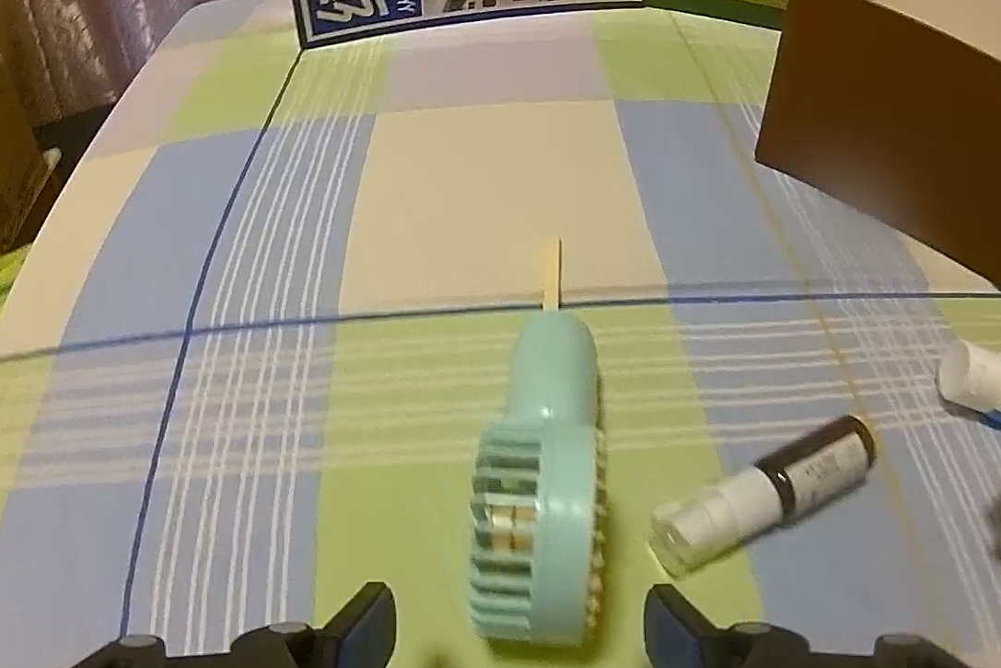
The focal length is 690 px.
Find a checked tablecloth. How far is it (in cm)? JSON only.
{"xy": [446, 150], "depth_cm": 35.5}
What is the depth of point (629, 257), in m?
0.307
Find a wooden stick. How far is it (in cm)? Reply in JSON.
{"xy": [551, 273], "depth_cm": 29.8}
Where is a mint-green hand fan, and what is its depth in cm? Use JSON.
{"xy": [543, 495], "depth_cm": 16.7}
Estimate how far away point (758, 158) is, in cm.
35.3
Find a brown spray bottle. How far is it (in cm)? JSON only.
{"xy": [765, 495], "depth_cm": 21.5}
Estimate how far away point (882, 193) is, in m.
0.318
